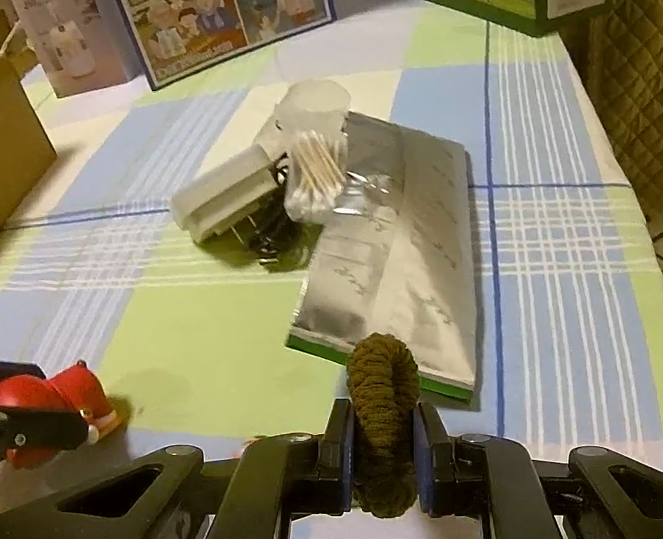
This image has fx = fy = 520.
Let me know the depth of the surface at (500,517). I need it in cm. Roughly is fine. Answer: approx. 6 centimetres
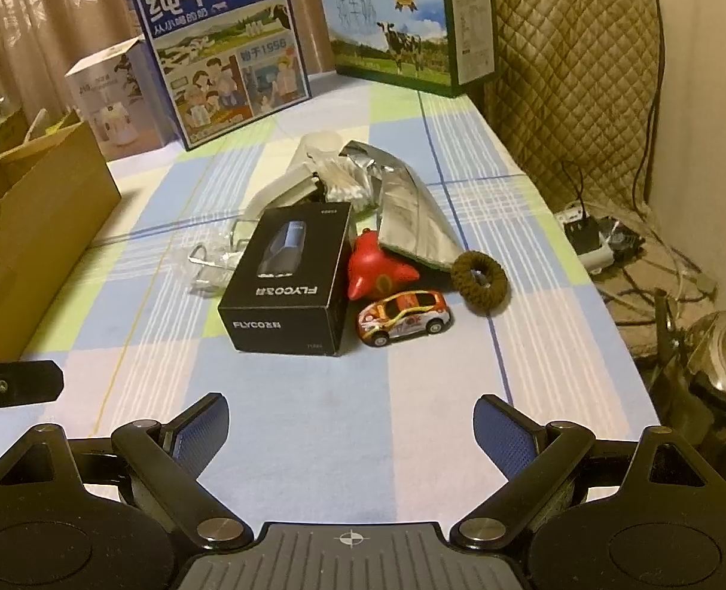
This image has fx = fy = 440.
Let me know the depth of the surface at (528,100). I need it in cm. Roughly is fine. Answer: approx. 74 centimetres
